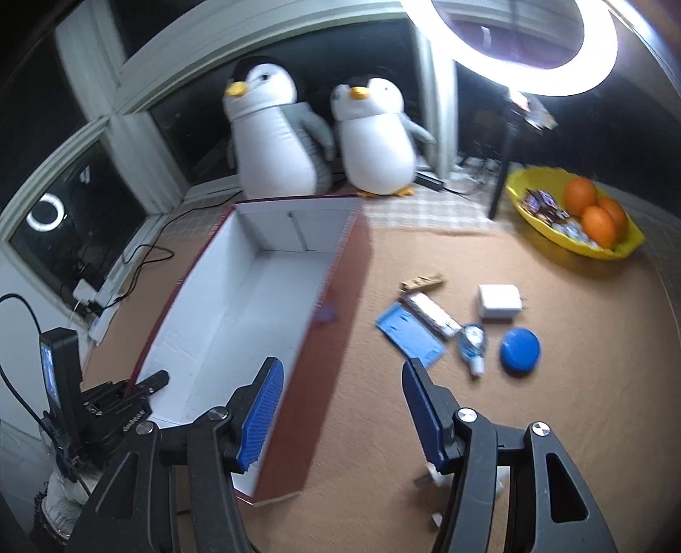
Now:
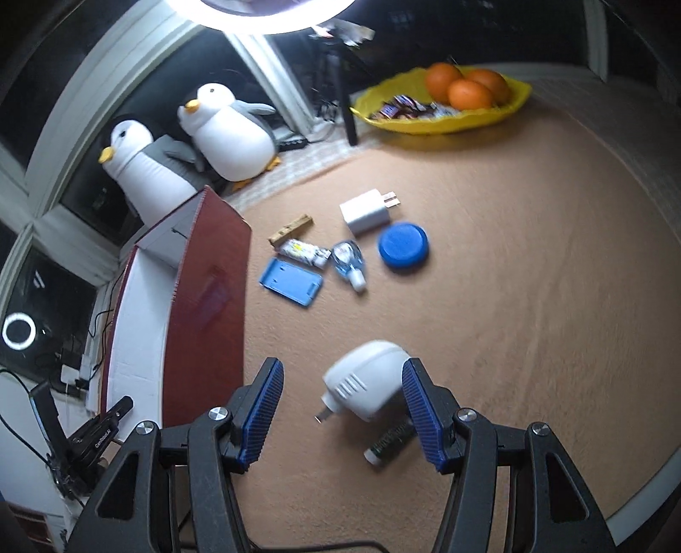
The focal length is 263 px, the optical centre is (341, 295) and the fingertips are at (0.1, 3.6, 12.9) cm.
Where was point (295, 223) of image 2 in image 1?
[430, 278]
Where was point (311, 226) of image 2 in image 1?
[441, 287]
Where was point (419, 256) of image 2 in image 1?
[531, 366]
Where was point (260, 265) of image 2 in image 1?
[378, 301]
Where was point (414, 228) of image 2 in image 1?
[534, 339]
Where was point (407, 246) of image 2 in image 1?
[526, 353]
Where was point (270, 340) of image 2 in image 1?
[371, 387]
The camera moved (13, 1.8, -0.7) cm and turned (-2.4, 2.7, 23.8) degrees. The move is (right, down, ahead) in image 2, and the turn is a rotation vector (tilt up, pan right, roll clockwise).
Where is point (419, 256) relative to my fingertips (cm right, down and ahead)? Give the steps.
Same point in image 1: (531, 366)
Lens distortion: too large to triangulate
Depth by eye: about 23.9 cm
Right of the camera: about 7.3 cm
Down from the camera: about -3.7 cm
From the fingertips = (right, down, depth) - fingertips = (7.3, -3.7, 23.9) - (0.1, 3.6, 12.9) = (7.2, -7.3, 11.0) cm
Between the fingers? no
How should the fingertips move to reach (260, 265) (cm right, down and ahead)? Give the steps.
Same point in image 1: (378, 301)
Lens distortion: small
Corrected for the turn = (378, 301) rotated by (2.4, -2.7, -23.8) degrees = (363, 277)
Parallax in x = 363 - 260 = 103 px
Pixels from centre = 363 - 341 = 22 px
Depth = (focal length * move right - pixels from centre * move ahead) / parallax = (263 * 13 - 22 * (-0.7)) / 103 = (3419 - (-15.4)) / 103 = 3434.4 / 103 = 33.3 cm
Right of the camera: about -10.8 cm
Down from the camera: about -4.0 cm
From the fingertips = (right, down, depth) - fingertips = (-10.8, -4.0, 33.3) - (0.1, 3.6, 12.9) = (-10.9, -7.6, 20.4) cm
Between the fingers? no
